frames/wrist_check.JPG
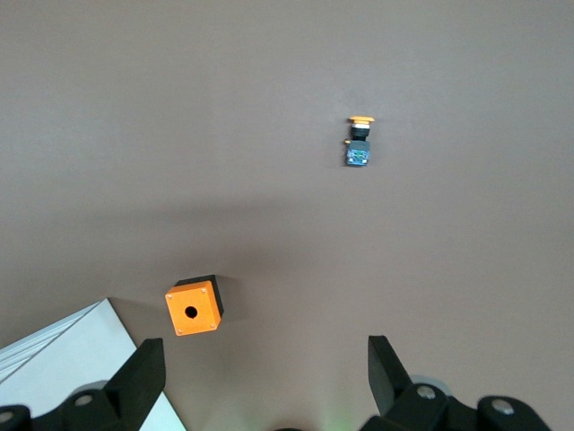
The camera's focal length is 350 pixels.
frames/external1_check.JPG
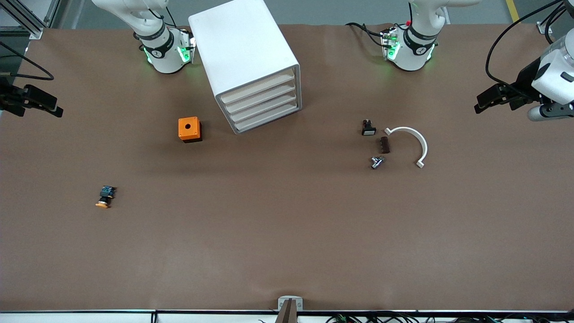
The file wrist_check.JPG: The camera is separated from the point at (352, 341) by 25.7 inches.
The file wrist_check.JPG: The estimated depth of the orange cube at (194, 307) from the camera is 23.2 inches.
